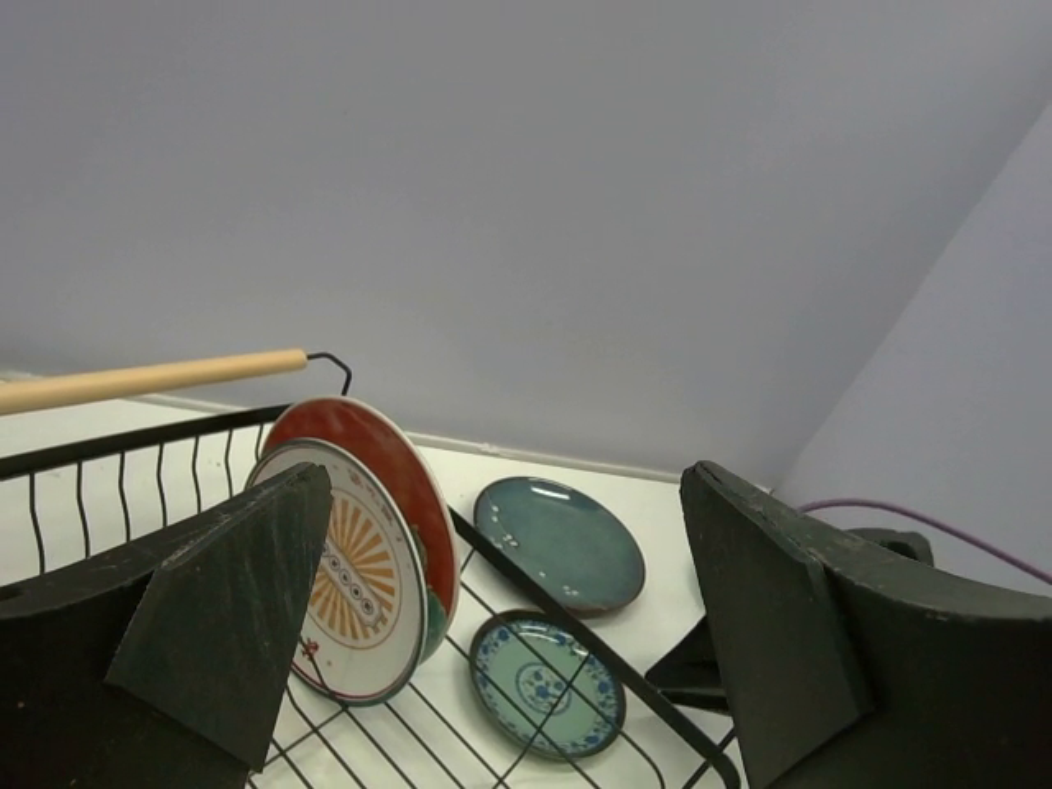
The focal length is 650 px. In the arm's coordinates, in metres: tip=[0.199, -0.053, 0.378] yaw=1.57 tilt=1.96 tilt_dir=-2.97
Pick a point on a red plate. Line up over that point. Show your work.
Red plate: pixel (401, 464)
Spot straight below the gripper: below the image
Error right in the image ≈ -0.021 m
Error up in the image ≈ 0.239 m
Image right, in the arm's axes = (cos(yaw), sin(yaw)) = (cos(1.57), sin(1.57)) = (0.001, 1.000)
Image up, in the arm's axes = (-sin(yaw), cos(yaw)) = (-1.000, 0.001)
Move = error right × image right + error up × image up = -0.021 × (0.001, 1.000) + 0.239 × (-1.000, 0.001) = (-0.239, -0.021) m
Goal = tip + move = (0.199, -0.053) + (-0.239, -0.021) = (-0.040, -0.074) m
Distance to move = √((-0.239)² + (-0.021)²) = 0.240 m
Lined up before the move (within 0.02 m)? 0.240 ≥ 0.02, so no
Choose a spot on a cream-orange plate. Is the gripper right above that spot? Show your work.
Cream-orange plate: pixel (346, 577)
Spot straight below the gripper: below the image
Error right in the image ≈ -0.032 m
Error up in the image ≈ 0.237 m
Image right, in the arm's axes = (cos(yaw), sin(yaw)) = (cos(1.57), sin(1.57)) = (0.001, 1.000)
Image up, in the arm's axes = (-sin(yaw), cos(yaw)) = (-1.000, 0.001)
Move = error right × image right + error up × image up = -0.032 × (0.001, 1.000) + 0.237 × (-1.000, 0.001) = (-0.237, -0.032) m
Goal = tip + move = (0.199, -0.053) + (-0.237, -0.032) = (-0.038, -0.085) m
Distance to move = √((-0.237)² + (-0.032)²) = 0.239 m
Lined up (within 0.02 m)? 0.239 ≥ 0.02, so no
